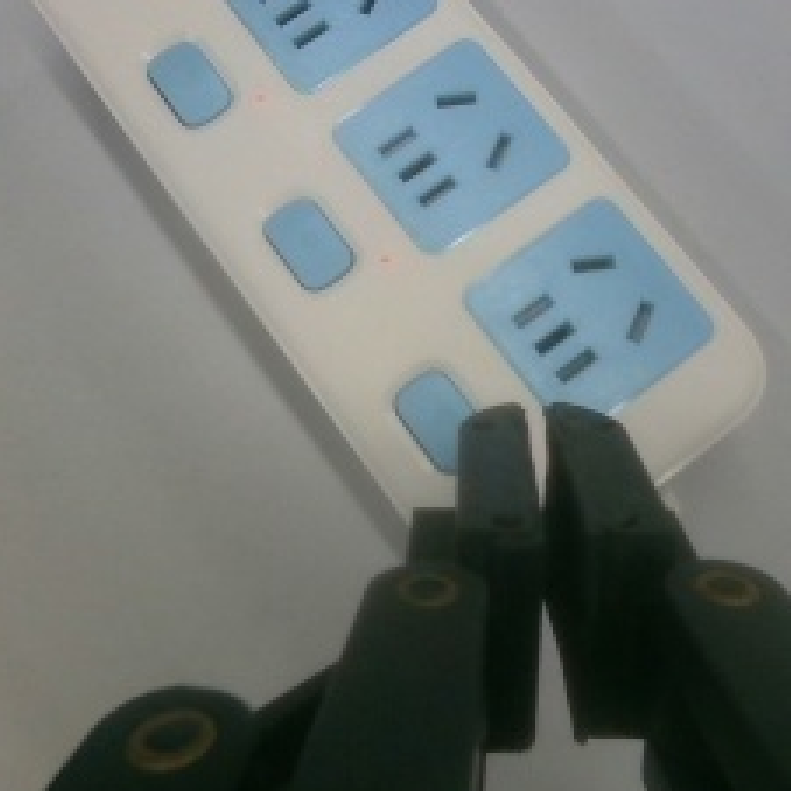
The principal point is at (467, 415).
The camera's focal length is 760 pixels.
Give the blue switch's coordinates in the camera frame, in inches, with axes x right, y down, z forward.
(-0.2, 0.0, 5.3)
Assuming the axes x right, y down, z forward, what is the location of the end socket in inches relative to the camera?
(0.8, -0.7, 5.5)
